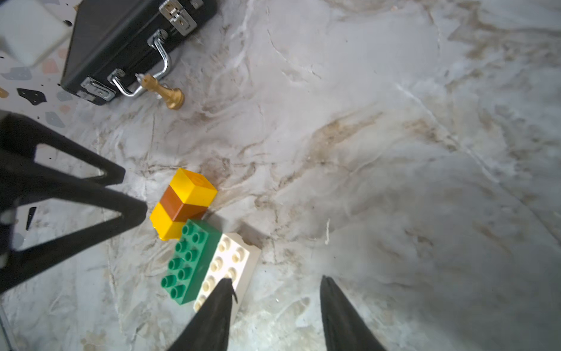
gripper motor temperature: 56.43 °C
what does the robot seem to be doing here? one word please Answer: grasping
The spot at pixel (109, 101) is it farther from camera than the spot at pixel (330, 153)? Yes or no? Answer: Yes.
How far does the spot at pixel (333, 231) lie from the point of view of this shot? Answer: 15.3 centimeters.
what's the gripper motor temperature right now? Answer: the gripper motor is at 56.43 °c.
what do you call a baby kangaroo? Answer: a joey
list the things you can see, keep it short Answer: black case, gold chess-like piece, toy blocks, gripper
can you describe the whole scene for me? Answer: a dark gripper reaches in from the left and bottom edges over a marbled grey and white surface. near it are some colourful toy blocks, with a gold chess-like piece and a black case with a metal handle further back. most of the right side of the surface is empty.
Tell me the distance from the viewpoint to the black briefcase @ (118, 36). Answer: 27.8 centimeters.
